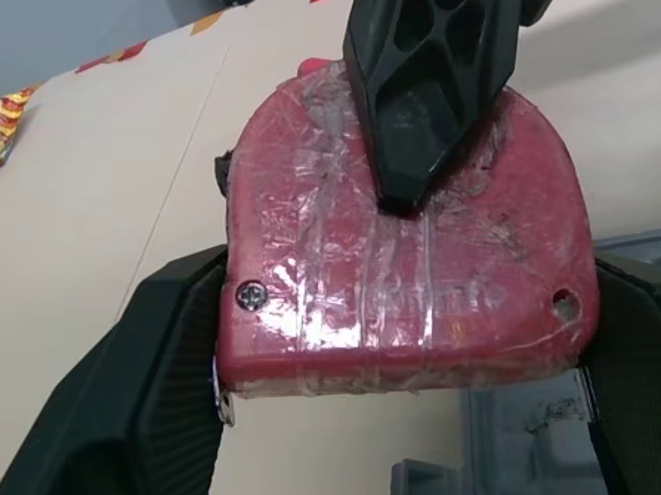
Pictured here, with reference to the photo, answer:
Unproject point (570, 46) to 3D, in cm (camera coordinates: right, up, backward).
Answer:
(13.7, 11.5, -32.0)

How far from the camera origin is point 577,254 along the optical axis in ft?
0.271

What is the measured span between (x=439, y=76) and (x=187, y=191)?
1.006 feet

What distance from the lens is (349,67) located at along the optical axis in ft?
0.314

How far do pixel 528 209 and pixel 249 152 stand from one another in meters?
0.044

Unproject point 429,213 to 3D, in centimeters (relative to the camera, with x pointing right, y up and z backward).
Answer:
(1.5, 0.5, -8.7)

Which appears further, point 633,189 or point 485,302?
point 633,189

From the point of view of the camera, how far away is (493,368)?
8.0cm

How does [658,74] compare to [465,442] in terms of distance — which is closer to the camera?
[465,442]

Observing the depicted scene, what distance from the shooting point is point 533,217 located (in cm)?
8.5

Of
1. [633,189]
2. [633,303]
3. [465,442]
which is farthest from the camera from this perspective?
[633,189]

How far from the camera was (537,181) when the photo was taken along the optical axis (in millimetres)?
87

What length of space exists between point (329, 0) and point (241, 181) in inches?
18.34

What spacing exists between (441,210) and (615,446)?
0.041 m

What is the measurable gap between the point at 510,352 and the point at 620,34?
0.298 meters

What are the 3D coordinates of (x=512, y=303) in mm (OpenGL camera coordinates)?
(25, -8, -81)

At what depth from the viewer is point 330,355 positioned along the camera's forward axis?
0.263 ft

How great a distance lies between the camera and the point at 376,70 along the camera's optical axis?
0.294ft

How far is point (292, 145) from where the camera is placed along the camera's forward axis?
9.3 cm

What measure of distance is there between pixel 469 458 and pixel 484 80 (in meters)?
0.129

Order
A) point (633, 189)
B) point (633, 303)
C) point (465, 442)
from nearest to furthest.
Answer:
point (633, 303) < point (465, 442) < point (633, 189)

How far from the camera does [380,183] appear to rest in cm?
8.6

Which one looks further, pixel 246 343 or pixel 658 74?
pixel 658 74
